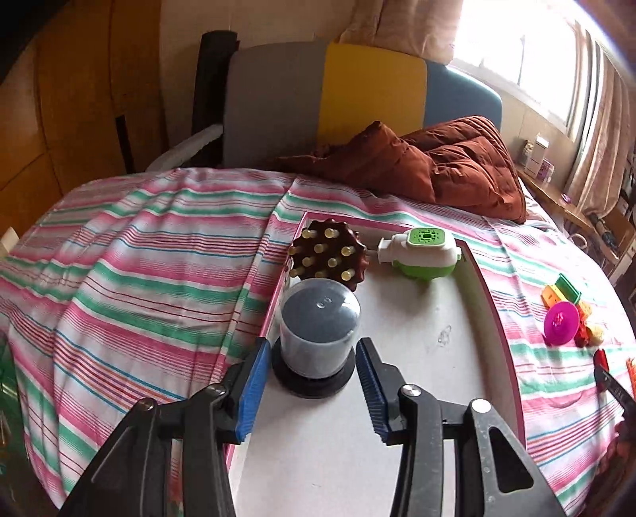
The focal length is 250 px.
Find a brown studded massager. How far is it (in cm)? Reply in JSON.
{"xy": [328, 255], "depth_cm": 18.3}
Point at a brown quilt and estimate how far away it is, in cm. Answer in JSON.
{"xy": [437, 167], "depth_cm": 36.6}
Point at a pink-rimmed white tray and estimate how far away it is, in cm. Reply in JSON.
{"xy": [424, 358], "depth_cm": 17.2}
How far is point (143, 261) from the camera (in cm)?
23.5
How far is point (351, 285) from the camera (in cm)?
18.9
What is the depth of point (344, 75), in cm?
63.3
